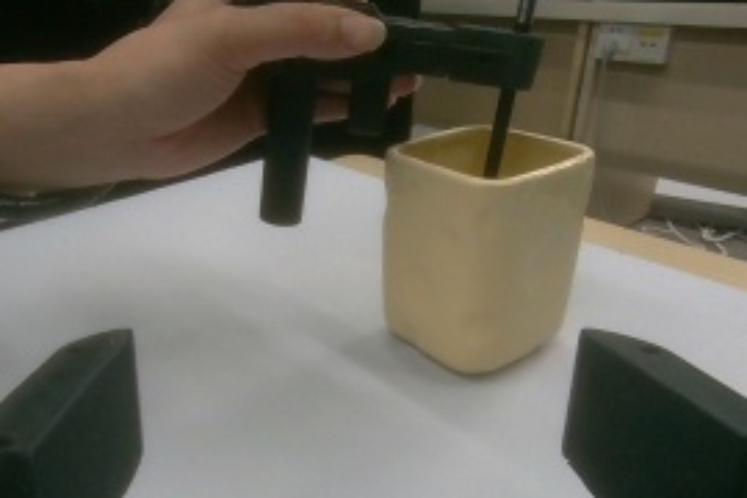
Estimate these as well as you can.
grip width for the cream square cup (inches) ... 3.8
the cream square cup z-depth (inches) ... 10.9
